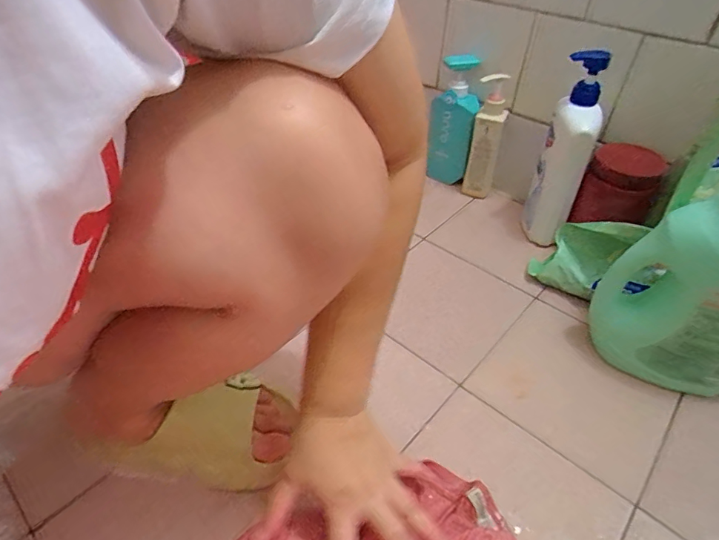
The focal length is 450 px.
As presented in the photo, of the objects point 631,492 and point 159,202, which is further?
point 631,492

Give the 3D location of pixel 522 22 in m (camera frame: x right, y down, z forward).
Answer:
(0.242, -0.368, 0.664)

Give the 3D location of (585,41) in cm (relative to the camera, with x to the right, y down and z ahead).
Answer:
(29.0, -29.2, 57.2)

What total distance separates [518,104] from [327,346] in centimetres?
56.3

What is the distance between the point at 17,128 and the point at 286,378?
43.5cm

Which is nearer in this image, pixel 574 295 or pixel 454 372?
pixel 454 372

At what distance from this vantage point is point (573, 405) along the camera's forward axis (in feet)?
1.655

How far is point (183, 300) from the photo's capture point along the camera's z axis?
0.724ft

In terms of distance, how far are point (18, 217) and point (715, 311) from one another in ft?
1.840

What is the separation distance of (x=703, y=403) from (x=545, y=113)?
416 millimetres

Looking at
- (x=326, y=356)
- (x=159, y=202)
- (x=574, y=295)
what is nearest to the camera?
(x=159, y=202)

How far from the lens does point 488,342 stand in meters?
0.573

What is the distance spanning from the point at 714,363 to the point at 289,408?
0.450m

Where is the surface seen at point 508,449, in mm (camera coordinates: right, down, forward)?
(156, 187, 466)

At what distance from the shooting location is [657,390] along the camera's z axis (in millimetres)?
514

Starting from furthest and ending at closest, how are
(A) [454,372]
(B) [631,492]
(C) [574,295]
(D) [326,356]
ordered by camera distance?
(C) [574,295] → (A) [454,372] → (B) [631,492] → (D) [326,356]

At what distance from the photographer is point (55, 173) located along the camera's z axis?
123 millimetres

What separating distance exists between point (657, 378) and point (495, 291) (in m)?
0.217

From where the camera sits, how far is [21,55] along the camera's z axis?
4.34 inches

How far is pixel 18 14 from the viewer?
0.350 feet

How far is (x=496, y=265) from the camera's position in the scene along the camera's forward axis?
26.49 inches

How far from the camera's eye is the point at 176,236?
18.9cm
